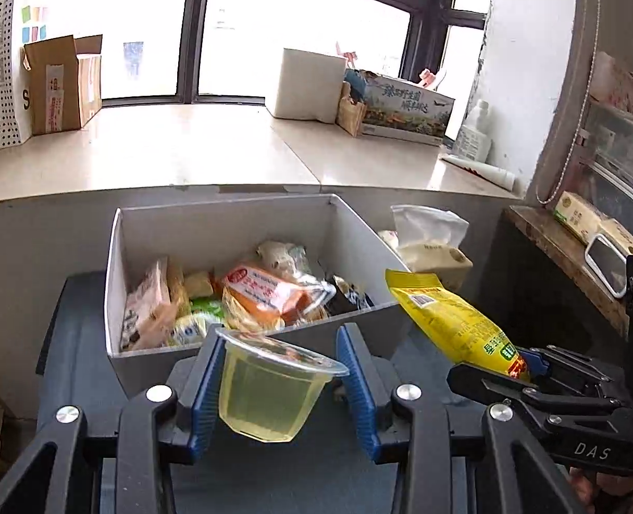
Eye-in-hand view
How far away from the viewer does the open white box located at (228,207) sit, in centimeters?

About 38.0 centimeters.

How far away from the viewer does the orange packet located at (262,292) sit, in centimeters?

About 34.9 centimeters.

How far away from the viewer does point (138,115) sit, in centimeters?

About 61.1 centimeters.

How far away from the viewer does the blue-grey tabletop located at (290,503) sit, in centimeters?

About 22.1 centimeters.

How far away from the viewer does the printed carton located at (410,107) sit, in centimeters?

About 74.7 centimeters.

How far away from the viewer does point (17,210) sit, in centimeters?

About 28.0 centimeters.

